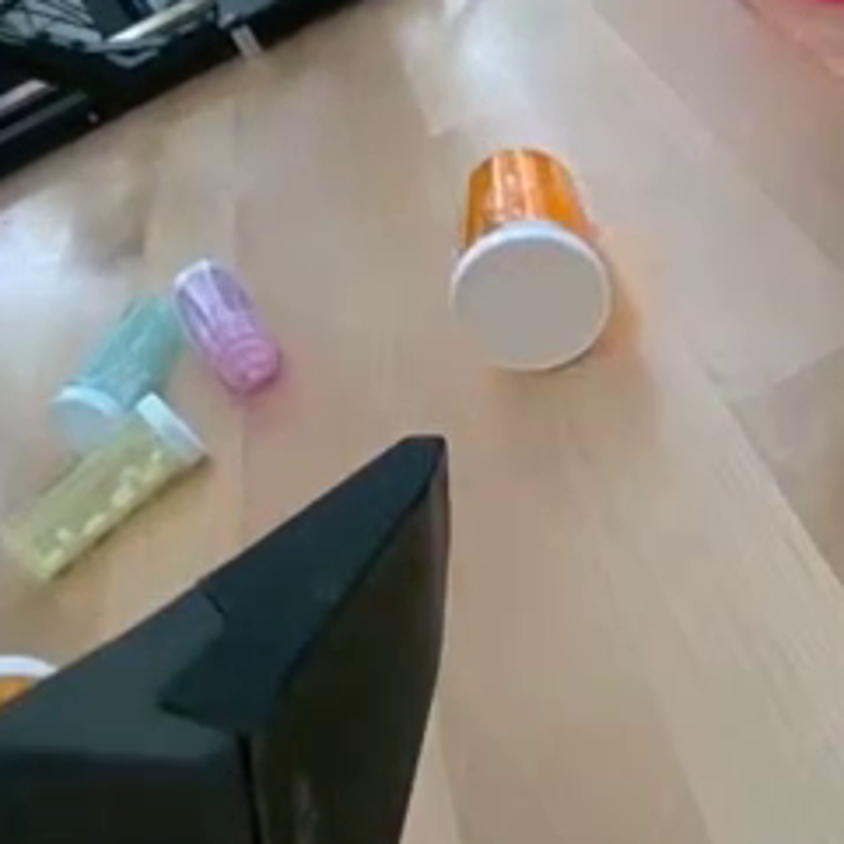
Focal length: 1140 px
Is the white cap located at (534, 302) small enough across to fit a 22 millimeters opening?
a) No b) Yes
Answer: a
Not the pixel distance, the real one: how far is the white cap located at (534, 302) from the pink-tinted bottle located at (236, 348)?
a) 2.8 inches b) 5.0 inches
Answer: b
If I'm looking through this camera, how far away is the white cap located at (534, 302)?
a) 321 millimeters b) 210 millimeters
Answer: a
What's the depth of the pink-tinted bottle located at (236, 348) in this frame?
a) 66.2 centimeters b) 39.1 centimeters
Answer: b
